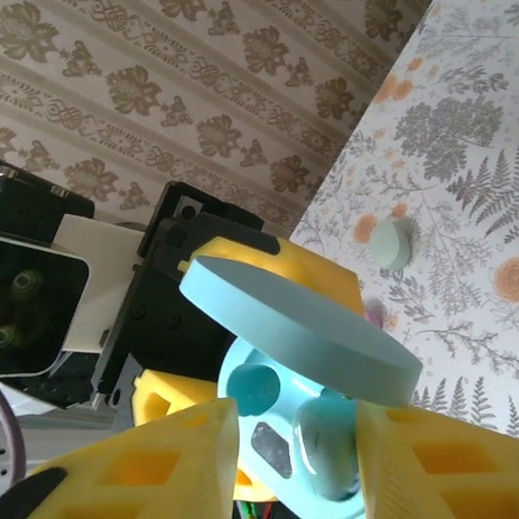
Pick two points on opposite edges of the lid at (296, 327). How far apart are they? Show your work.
Real size ~ 5.2 cm
Edge pixels: (187, 273), (413, 386)
Apparent size = sqrt((413 - 187)**2 + (386 - 273)**2) = 253 px
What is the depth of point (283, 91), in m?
0.671
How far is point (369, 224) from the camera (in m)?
0.565
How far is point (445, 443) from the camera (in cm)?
7.1
